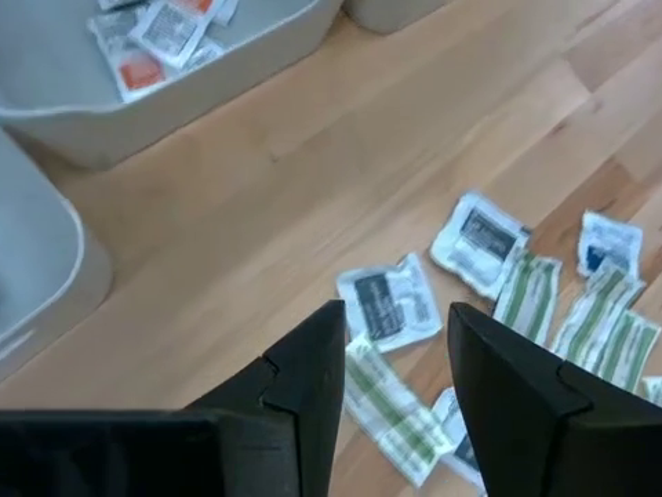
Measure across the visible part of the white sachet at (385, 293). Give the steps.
Actual size ≈ 4.8 cm
Edges: (377, 266), (401, 345)
Size in pixels = √((401 - 377)² + (345 - 266)²) = 83 px
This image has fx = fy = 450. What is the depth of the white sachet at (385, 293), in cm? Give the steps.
Distance from the camera = focal length · actual size / size in pixels = 450 · 4.8 / 83 = 26.0 cm
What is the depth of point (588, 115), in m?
0.330
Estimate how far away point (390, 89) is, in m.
0.290
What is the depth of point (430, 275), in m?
0.273
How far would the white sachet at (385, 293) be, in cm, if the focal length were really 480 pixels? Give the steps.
Distance from the camera = focal length · actual size / size in pixels = 480 · 4.8 / 83 = 27.8 cm
